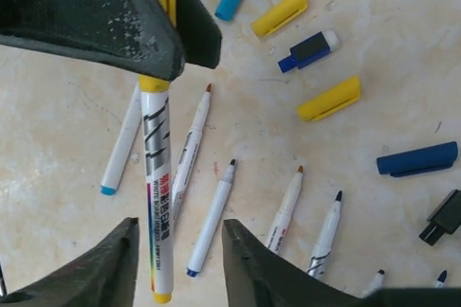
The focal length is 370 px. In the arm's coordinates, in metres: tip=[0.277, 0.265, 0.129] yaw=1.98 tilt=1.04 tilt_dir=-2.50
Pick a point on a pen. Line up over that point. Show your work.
Pen: pixel (195, 264)
Going straight down, the gripper lands at: (244, 224)
Error right in the picture ≈ -0.033 m
Error up in the picture ≈ -0.029 m
Picture right, in the arm's axes = (cos(yaw), sin(yaw)) = (cos(1.98), sin(1.98)) = (-0.398, 0.917)
Picture up, in the arm's axes = (-sin(yaw), cos(yaw)) = (-0.917, -0.398)
Move = error right · picture right + error up · picture up = -0.033 · (-0.398, 0.917) + (-0.029) · (-0.917, -0.398) = (0.040, -0.019) m
New position = tip + move = (0.277, 0.265) + (0.040, -0.019) = (0.317, 0.246) m
Length of the move = √(0.040² + (-0.019)²) = 0.044 m
Lined up before the move (within 0.02 m)? 0.044 ≥ 0.02, so no
